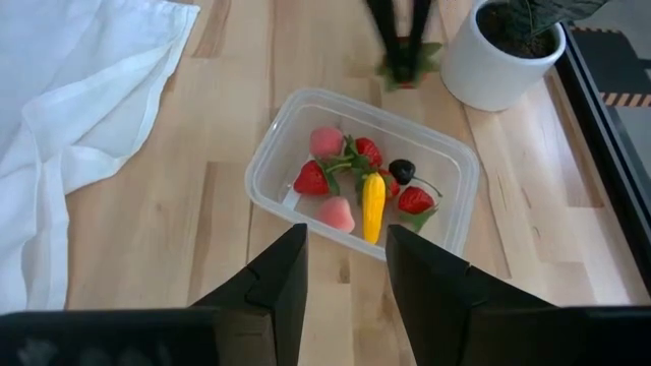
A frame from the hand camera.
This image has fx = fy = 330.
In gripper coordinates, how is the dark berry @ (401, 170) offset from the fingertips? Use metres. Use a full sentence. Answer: The fingertips will meet the dark berry @ (401, 170) after a gripper-frame move of 0.060 m right, 0.041 m down and 0.193 m forward.
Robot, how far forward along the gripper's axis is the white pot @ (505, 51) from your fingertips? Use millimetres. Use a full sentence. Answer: Moving straight along its axis, the tool tip reaches the level of the white pot @ (505, 51) after 264 mm.
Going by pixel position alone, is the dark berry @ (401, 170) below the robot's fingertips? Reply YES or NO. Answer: NO.
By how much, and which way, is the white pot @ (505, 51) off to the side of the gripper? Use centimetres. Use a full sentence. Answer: To be in line with the white pot @ (505, 51), the fingertips should slide 17.3 cm right.
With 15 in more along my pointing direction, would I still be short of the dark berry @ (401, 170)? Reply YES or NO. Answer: NO.
